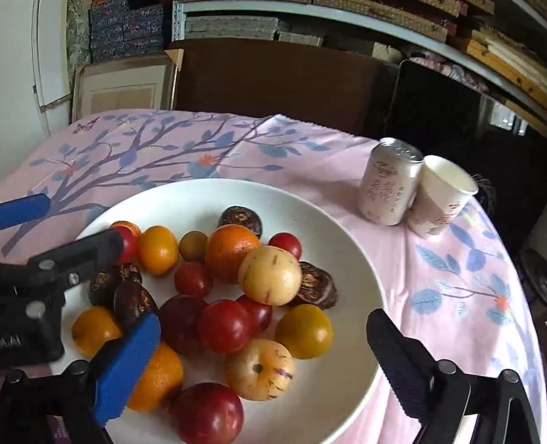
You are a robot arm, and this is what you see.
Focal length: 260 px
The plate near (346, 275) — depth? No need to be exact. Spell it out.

twenty-one centimetres

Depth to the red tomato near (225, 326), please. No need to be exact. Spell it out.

thirteen centimetres

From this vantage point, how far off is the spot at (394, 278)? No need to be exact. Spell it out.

twenty-three centimetres

